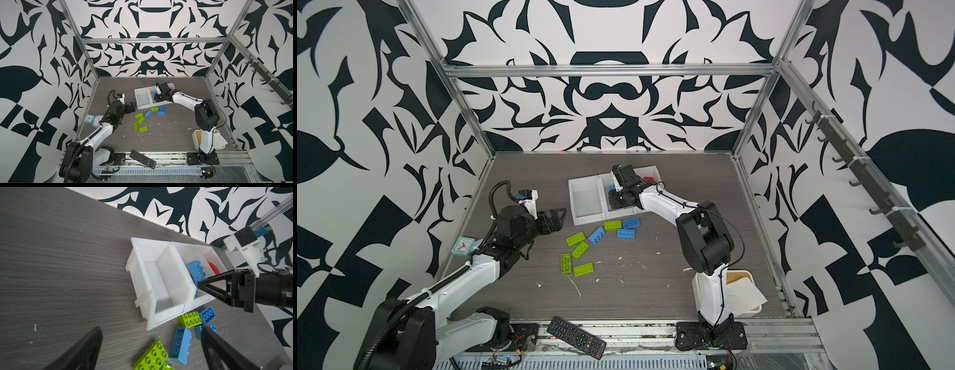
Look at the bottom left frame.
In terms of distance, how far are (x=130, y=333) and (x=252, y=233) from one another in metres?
0.294

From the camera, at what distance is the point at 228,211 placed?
54.2 centimetres

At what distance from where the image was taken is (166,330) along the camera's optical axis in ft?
0.806

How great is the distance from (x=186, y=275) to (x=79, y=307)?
0.767ft

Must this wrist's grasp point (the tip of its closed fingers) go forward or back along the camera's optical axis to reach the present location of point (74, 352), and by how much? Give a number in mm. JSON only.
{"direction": "back", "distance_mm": 31}

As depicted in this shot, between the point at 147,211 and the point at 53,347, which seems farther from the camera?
the point at 147,211

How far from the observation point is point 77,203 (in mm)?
312

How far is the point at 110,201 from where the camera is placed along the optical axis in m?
0.405

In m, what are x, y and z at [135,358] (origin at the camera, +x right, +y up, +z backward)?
(-0.028, -0.148, -0.192)

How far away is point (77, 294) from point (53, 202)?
0.845ft

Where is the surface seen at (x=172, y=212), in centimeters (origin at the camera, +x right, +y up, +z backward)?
(10.5, 27.4, -48.7)

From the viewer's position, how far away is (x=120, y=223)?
35.8 cm

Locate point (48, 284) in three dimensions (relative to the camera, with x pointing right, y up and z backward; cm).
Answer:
(-18.5, -1.8, -18.6)

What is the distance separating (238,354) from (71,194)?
48.2cm

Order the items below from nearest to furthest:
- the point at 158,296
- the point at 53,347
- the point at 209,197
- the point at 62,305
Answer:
the point at 53,347 < the point at 62,305 < the point at 158,296 < the point at 209,197

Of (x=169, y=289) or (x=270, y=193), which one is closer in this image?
(x=169, y=289)

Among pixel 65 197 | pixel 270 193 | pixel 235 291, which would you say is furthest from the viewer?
pixel 270 193

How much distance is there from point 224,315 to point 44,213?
0.614 metres

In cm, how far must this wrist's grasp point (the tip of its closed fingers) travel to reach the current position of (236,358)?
6.2

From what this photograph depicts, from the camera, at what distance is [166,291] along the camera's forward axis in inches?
11.68

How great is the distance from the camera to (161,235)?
0.444 meters

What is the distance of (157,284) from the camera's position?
0.968 feet

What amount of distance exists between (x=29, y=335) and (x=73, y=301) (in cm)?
6.4

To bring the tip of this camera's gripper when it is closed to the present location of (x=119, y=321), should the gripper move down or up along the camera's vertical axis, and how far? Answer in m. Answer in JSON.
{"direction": "down", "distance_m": 0.040}

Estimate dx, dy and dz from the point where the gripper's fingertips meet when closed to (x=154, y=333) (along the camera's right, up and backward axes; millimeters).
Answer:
(11, -74, -136)

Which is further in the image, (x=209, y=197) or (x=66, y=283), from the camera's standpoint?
(x=209, y=197)

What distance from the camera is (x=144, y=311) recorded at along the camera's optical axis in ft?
0.713
